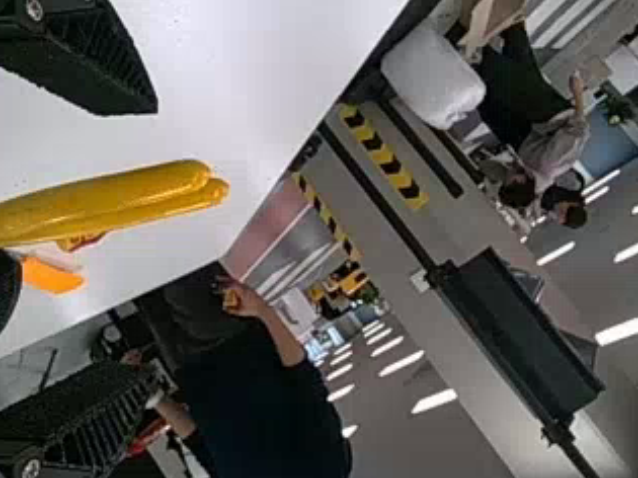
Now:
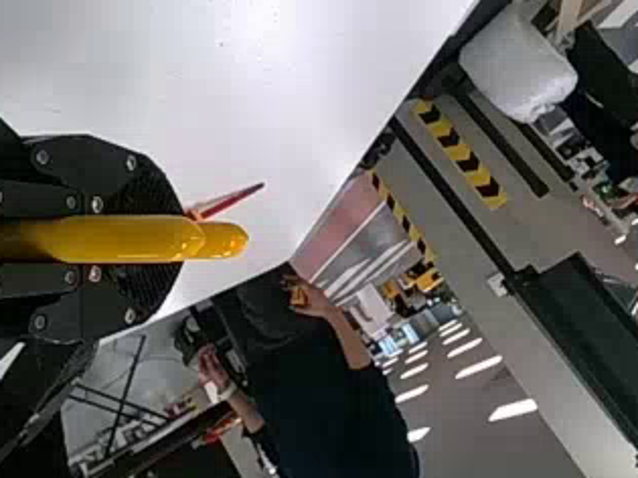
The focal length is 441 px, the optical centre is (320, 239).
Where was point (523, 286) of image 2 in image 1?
[444, 280]
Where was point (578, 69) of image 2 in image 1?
[486, 82]
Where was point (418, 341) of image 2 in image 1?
[342, 342]
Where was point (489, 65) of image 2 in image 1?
[408, 74]
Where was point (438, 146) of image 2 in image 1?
[363, 150]
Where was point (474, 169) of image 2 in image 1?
[397, 171]
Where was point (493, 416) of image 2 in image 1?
[415, 408]
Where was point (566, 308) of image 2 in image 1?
[481, 299]
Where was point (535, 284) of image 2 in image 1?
[454, 277]
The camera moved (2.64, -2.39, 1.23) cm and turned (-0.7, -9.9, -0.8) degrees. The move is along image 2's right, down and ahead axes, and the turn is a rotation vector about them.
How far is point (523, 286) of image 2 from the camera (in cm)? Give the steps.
Match in image 1: (444, 280)
Lens distortion: small
Without the rotation = (444, 280) rotated by (0.7, 9.9, 0.8) degrees = (531, 280)
Disparity in x = 531 − 523 = 8 px, too small to triangulate
Depth by eye ≈ 169.2 cm
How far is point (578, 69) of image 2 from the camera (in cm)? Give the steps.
Match in image 1: (486, 82)
Lens distortion: small
Without the rotation = (486, 82) rotated by (0.7, 9.9, 0.8) degrees = (584, 65)
Disparity in x = 584 − 578 = 6 px, too small to triangulate
Depth by eye ≈ 280.7 cm
